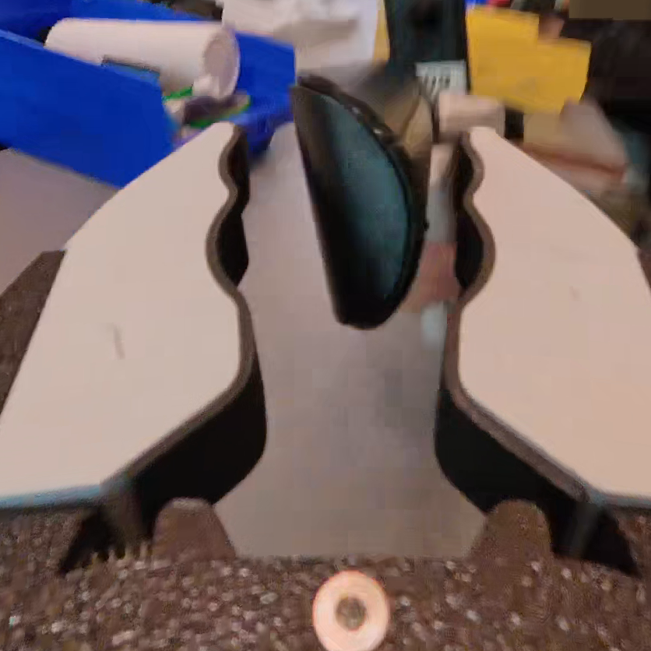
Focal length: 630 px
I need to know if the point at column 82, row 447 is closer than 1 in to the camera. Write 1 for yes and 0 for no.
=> 0
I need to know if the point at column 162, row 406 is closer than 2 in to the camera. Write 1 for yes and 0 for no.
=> 0
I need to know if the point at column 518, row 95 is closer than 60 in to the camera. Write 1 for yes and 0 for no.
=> 1
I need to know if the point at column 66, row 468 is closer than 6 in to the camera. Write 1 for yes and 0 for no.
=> 1
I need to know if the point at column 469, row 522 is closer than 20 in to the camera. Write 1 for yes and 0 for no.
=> 1
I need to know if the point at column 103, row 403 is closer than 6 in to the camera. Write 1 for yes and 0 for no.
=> 1
